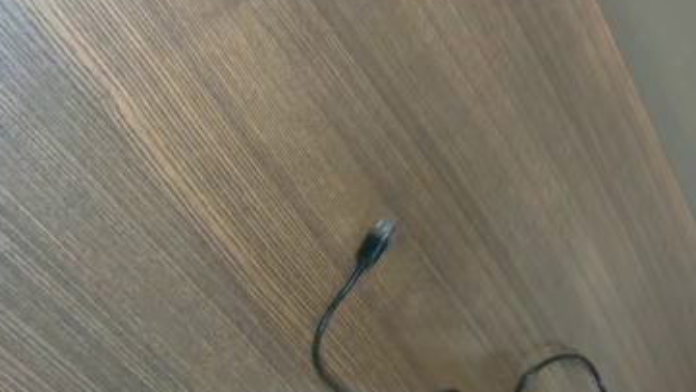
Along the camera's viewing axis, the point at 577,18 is 0.51 m out.
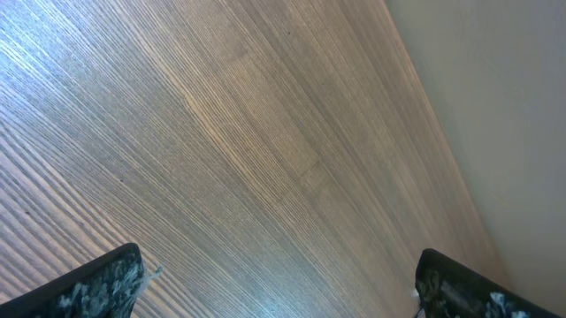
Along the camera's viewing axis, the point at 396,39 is 0.49 m out.
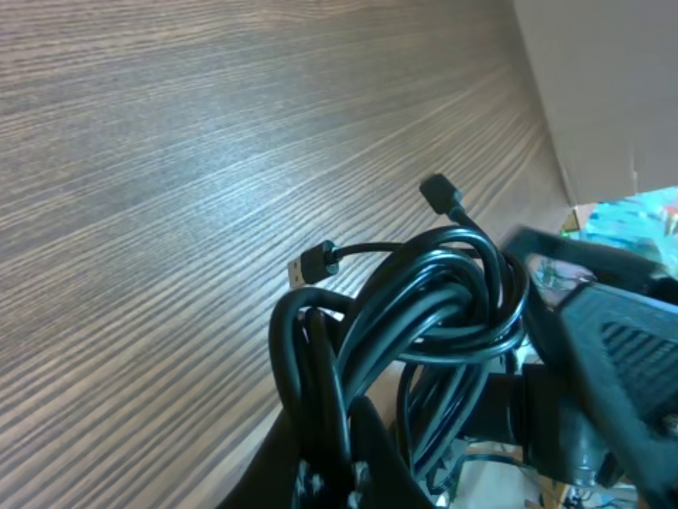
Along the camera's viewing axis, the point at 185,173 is 0.29 m out.
